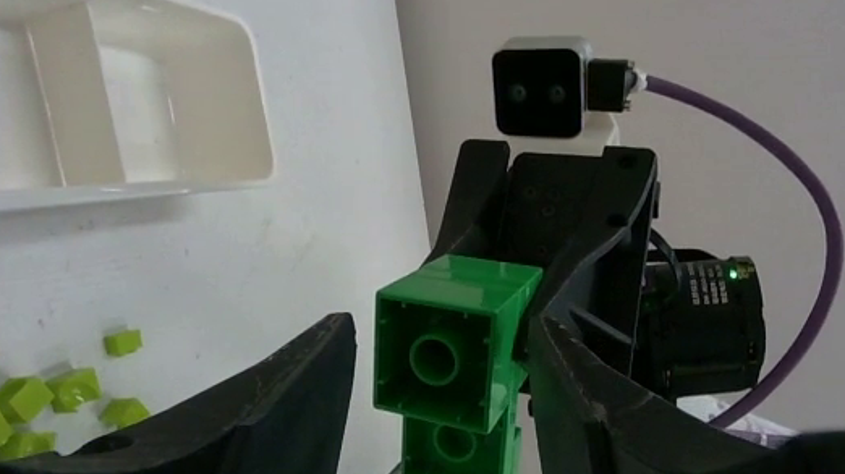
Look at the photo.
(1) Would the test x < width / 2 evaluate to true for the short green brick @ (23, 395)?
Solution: yes
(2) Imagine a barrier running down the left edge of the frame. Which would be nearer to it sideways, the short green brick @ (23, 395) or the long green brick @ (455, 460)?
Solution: the short green brick
